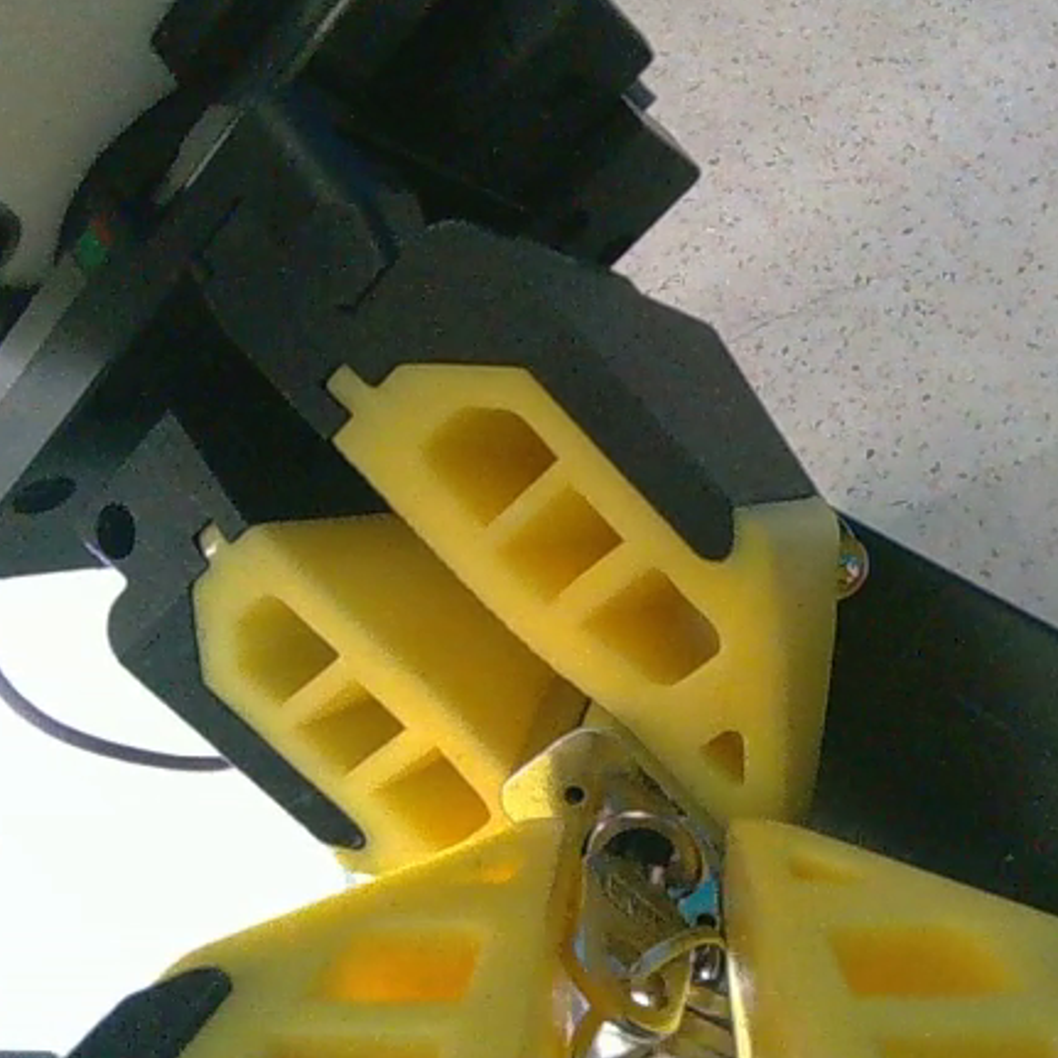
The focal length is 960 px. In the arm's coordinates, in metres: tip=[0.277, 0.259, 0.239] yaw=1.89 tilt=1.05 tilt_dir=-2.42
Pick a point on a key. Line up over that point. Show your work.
Key: at (668, 899)
Spot straight below the gripper: (648, 867)
Gap right in the image ≈ 0.000 m
Gap up in the image ≈ -0.002 m
Image right, in the arm's axes = (cos(yaw), sin(yaw)) = (cos(1.89), sin(1.89)) = (-0.314, 0.949)
Image up, in the arm's axes = (-sin(yaw), cos(yaw)) = (-0.949, -0.314)
Move = gap right · image right + gap up · image up = 0.000 · (-0.314, 0.949) + (-0.002) · (-0.949, -0.314) = (0.002, 0.001) m
Target = tip + move = (0.277, 0.259) + (0.002, 0.001) = (0.279, 0.260) m
Distance to move = √(0.002² + 0.001²) = 0.002 m
Lined up before the move (within 0.02 m)? 0.002 < 0.02, so yes
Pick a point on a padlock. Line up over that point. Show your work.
Padlock: at (558, 776)
Spot straight below the gripper: (648, 867)
Gap right in the image ≈ -0.009 m
Gap up in the image ≈ 0.009 m
Image right, in the arm's axes = (cos(yaw), sin(yaw)) = (cos(1.89), sin(1.89)) = (-0.314, 0.949)
Image up, in the arm's axes = (-sin(yaw), cos(yaw)) = (-0.949, -0.314)
Move = gap right · image right + gap up · image up = -0.009 · (-0.314, 0.949) + 0.009 · (-0.949, -0.314) = (-0.006, -0.011) m
Target = tip + move = (0.277, 0.259) + (-0.006, -0.011) = (0.271, 0.248) m
Distance to move = √((-0.006)² + (-0.011)²) = 0.013 m
Lined up before the move (within 0.02 m)? 0.013 < 0.02, so yes
